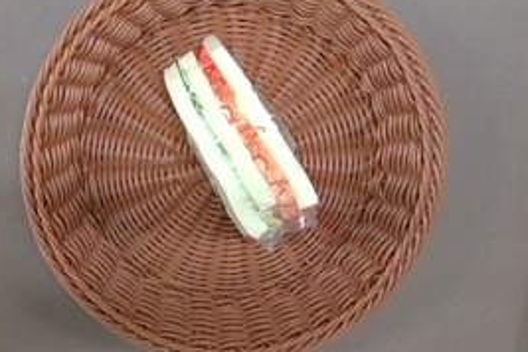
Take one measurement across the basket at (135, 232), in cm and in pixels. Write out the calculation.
Physical span ≈ 28.8 cm
Edge pixels: (22, 154), (443, 154)
Span in pixels = 443 - 22 = 421 px
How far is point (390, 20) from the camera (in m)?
0.499
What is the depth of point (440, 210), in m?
0.593
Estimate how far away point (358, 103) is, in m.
0.558
